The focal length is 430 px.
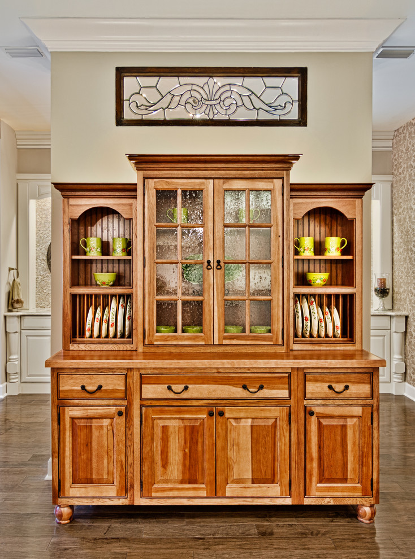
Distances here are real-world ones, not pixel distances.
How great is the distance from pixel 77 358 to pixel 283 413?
1.21m

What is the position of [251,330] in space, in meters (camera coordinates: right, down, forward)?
(0.26, 0.31, 2.59)

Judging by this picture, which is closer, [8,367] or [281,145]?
[281,145]

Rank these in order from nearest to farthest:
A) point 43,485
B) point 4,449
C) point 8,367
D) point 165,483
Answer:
point 165,483, point 43,485, point 4,449, point 8,367

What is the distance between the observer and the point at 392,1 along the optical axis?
2594mm

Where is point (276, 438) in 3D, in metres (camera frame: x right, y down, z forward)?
(0.39, 0.89, 2.43)

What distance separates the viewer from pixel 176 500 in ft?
7.89

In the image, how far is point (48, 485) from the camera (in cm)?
290

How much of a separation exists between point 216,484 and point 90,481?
27.7 inches

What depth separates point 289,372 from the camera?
96.1 inches

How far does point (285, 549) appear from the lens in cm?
220

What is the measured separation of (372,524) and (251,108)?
8.90 ft

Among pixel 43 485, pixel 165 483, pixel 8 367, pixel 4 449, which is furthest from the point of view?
pixel 8 367

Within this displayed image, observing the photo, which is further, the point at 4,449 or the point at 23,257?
the point at 23,257

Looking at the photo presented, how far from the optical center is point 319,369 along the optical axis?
2.45 m

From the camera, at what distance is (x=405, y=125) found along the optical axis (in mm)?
4781

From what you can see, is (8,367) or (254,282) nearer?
(254,282)

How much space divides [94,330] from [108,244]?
0.58 metres

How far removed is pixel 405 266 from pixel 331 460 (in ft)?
10.2

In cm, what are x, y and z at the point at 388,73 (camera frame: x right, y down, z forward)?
(147, -169, 354)

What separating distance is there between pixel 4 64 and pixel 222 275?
2523mm

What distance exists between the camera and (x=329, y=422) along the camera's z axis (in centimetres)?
244

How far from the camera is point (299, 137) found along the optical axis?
118 inches
